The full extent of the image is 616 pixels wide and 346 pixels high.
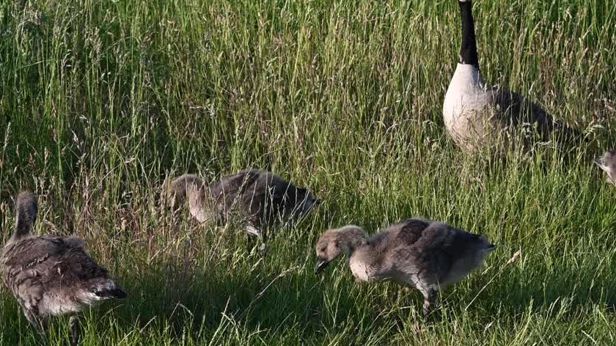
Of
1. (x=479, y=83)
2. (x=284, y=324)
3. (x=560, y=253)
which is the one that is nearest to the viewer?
(x=284, y=324)

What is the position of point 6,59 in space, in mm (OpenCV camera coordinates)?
(-2164, -821, 7281)

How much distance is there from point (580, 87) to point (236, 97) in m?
2.69

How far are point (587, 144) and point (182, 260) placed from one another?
3.23 m

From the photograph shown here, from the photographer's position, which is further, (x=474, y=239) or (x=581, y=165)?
(x=581, y=165)

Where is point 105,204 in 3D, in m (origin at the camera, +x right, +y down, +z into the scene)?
(-1.22, 0.19, 6.13)

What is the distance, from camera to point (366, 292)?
204 inches

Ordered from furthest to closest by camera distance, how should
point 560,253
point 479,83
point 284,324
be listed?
point 479,83 > point 560,253 > point 284,324

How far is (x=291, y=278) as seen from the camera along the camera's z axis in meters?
5.29

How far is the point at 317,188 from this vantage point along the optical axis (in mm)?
6702

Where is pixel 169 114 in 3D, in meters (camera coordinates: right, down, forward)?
(-1.04, -0.44, 7.57)

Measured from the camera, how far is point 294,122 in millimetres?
6884

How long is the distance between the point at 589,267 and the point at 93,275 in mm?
2721

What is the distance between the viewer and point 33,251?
4880mm

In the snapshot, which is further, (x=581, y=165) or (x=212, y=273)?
(x=581, y=165)

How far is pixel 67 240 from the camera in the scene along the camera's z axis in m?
4.98

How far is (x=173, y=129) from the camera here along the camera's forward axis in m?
7.52

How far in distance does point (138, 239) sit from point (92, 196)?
823mm

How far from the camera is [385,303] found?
5222mm

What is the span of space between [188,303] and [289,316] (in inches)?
20.2

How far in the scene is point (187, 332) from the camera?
4854mm

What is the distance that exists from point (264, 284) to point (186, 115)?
8.88ft

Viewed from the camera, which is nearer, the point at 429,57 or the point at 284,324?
the point at 284,324
